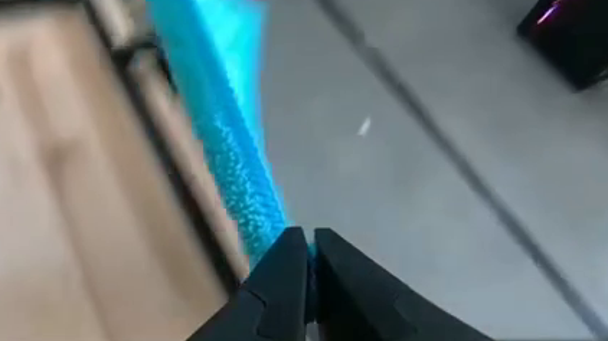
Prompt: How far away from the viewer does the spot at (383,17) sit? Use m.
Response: Depth: 2.344 meters.

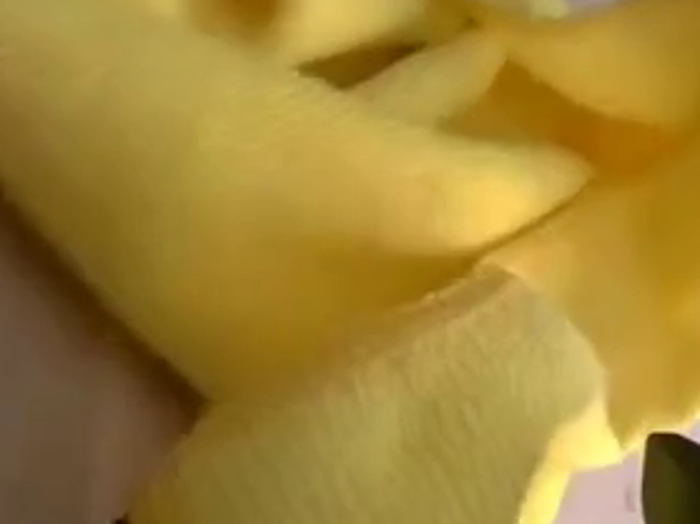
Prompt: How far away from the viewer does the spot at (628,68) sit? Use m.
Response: Depth: 0.156 meters.

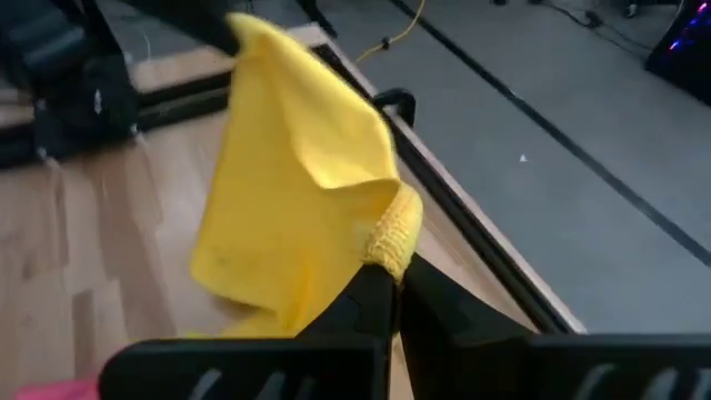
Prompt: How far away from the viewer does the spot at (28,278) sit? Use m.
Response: Depth: 0.378 meters.

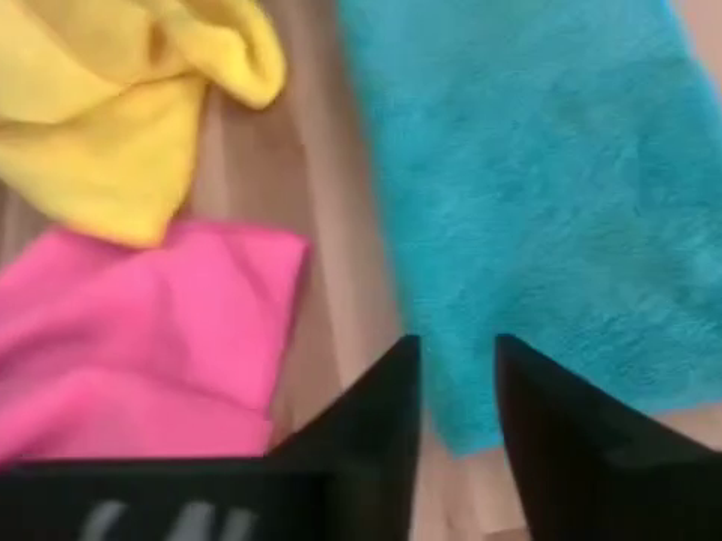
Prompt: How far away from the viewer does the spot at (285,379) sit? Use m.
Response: Depth: 0.211 meters.

